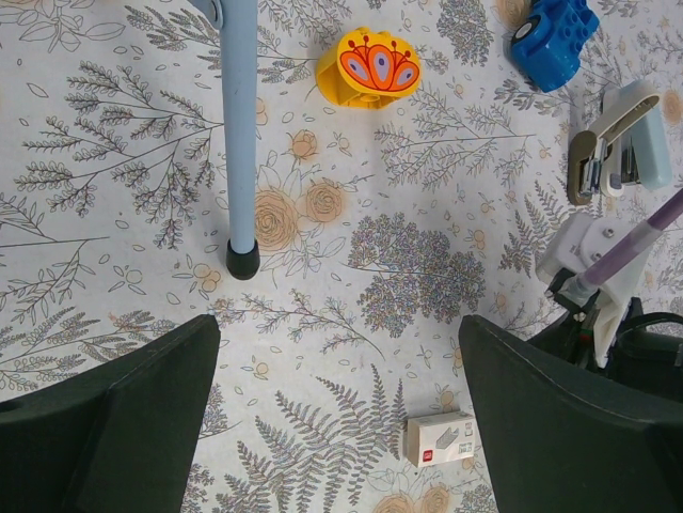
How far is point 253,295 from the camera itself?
0.287m

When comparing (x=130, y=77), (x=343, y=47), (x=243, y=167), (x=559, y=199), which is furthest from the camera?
(x=559, y=199)

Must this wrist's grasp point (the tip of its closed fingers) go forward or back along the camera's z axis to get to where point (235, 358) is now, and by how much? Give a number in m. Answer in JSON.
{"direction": "forward", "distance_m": 0.133}

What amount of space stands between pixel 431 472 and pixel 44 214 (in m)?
0.316

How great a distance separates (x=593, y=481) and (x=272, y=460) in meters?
0.257

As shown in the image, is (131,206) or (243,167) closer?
(243,167)

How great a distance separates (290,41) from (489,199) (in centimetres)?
19.9

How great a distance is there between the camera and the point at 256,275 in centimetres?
28.8

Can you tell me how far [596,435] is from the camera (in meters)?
0.069

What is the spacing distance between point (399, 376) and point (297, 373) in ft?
0.271

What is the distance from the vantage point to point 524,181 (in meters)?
0.400

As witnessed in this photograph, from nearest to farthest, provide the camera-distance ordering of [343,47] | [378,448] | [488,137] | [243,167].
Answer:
1. [243,167]
2. [343,47]
3. [378,448]
4. [488,137]

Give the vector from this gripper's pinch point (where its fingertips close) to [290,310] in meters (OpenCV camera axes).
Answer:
(-0.033, 0.015, 0.150)

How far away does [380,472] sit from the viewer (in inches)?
13.06

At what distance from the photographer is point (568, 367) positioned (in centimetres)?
9.7

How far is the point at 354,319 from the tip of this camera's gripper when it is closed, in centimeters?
17.4

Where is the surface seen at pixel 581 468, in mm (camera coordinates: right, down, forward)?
(39, 35, 74)

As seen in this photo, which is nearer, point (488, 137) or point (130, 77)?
point (130, 77)

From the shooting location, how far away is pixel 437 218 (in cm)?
35.5

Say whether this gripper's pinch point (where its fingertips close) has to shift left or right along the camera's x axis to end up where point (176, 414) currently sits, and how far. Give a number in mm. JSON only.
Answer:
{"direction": "left", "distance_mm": 39}

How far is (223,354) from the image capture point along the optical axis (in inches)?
10.97

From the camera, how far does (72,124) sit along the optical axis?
24.1 cm

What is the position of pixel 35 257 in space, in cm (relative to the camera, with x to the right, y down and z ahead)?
(-15.6, 0.0, 23.4)

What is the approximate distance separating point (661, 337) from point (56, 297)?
13.42 inches

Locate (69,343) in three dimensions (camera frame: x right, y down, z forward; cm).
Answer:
(-14.3, 4.6, 24.1)

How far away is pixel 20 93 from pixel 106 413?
0.223 meters

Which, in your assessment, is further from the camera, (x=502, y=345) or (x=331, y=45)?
(x=331, y=45)
